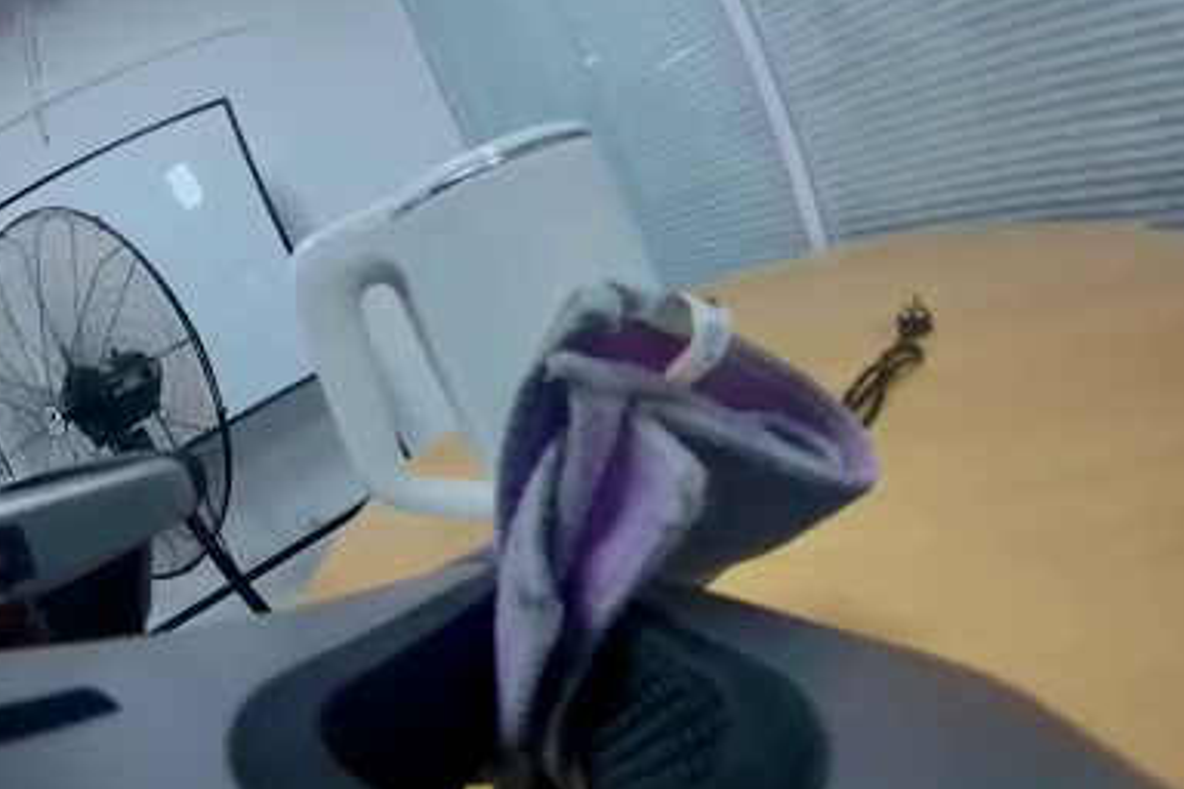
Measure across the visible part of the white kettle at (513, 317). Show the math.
Actual span ≈ 17.6 cm
Edges: (330, 409), (645, 252)
Span in pixels = √((645 - 330)² + (409 - 252)²) = 352 px
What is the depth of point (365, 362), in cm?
21.4
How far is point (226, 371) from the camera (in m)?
1.232
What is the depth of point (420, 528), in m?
0.465
